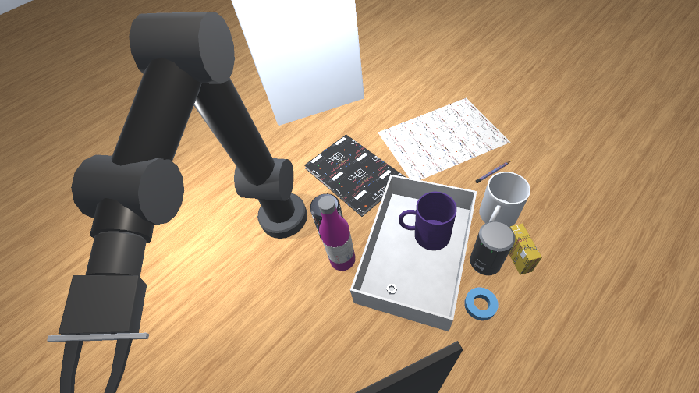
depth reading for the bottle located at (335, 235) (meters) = 0.709
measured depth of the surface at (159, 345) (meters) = 0.777
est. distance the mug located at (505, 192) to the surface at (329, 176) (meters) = 0.435
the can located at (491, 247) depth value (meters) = 0.692
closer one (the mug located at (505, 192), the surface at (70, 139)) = mug located at (505, 192)
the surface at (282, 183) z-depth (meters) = 0.762
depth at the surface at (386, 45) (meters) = 1.314
